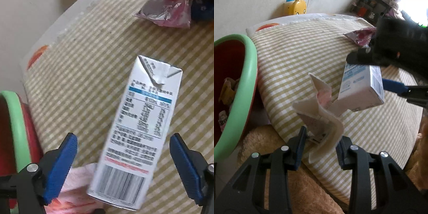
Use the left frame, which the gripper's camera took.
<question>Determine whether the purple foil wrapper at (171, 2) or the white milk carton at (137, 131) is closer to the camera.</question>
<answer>the white milk carton</answer>
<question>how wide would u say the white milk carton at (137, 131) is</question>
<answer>4 centimeters</answer>
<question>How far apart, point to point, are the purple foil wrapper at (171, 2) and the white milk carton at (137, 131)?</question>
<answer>16 centimeters</answer>
